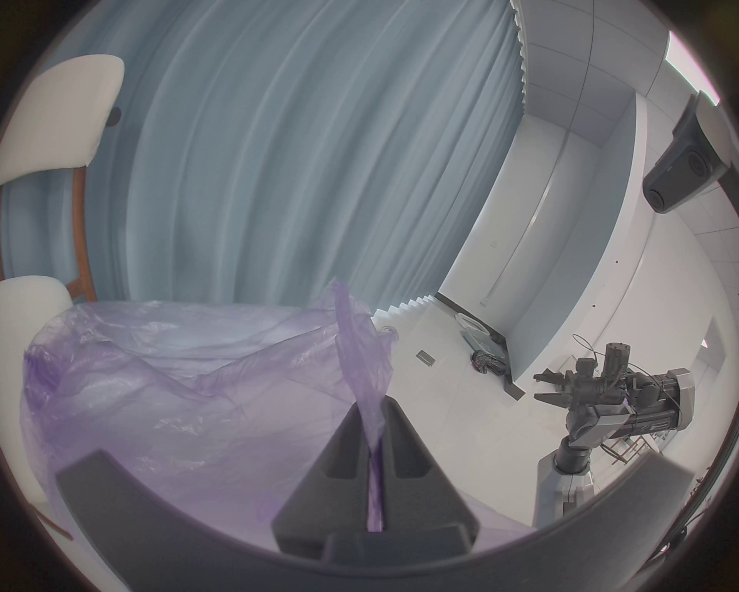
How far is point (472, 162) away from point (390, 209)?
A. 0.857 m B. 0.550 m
A

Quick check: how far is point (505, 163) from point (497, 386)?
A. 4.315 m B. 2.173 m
B

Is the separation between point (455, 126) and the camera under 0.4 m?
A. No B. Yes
A

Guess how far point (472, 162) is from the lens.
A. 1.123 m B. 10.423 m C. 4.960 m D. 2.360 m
A

